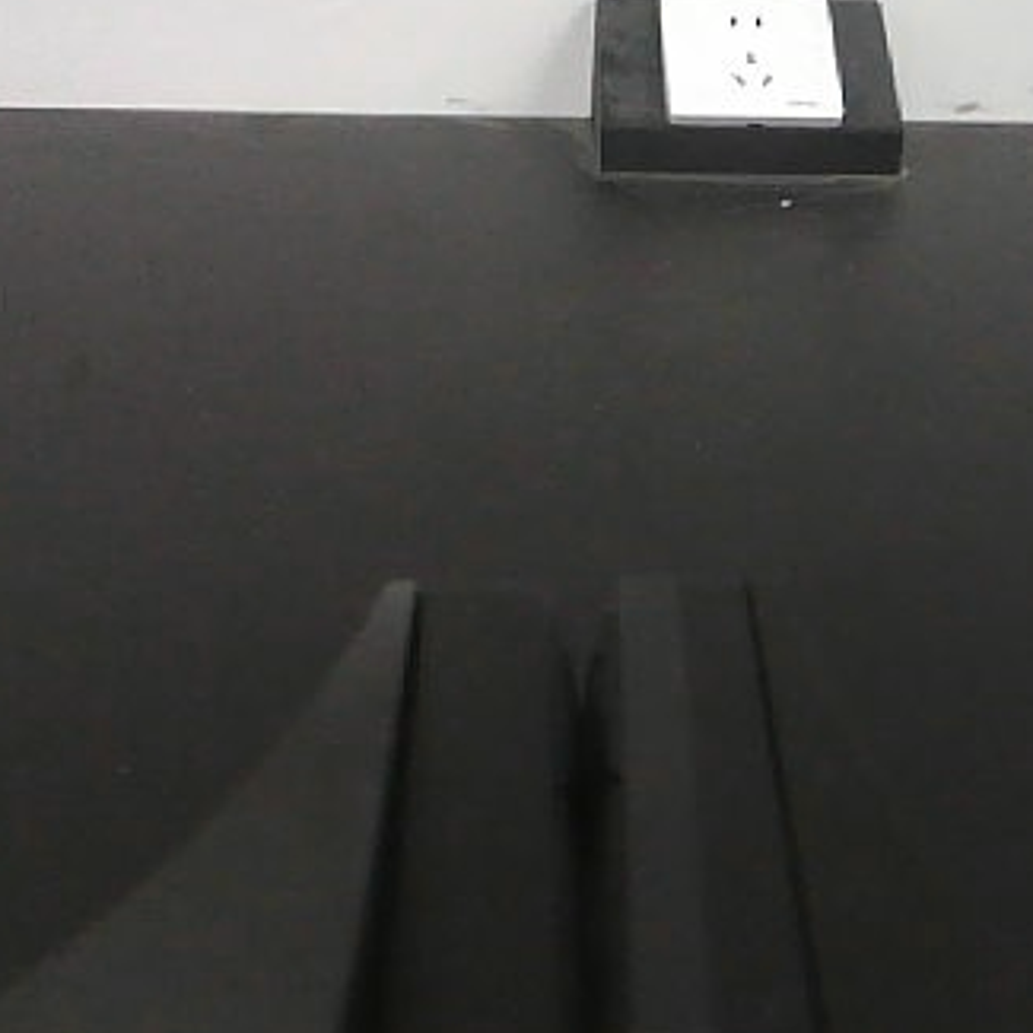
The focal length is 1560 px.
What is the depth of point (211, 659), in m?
0.40
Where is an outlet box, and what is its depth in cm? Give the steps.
Position in the image: (751, 58)
Endpoints: (665, 55), (834, 55)
Apparent size = 834 - 665 = 169 px
Physical size ≈ 8.3 cm
Distance from the camera = focal length * physical size / apparent size = 1560 * 8.3 / 169 = 76.6 cm
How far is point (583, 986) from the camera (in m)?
0.08
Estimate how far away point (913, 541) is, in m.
0.46
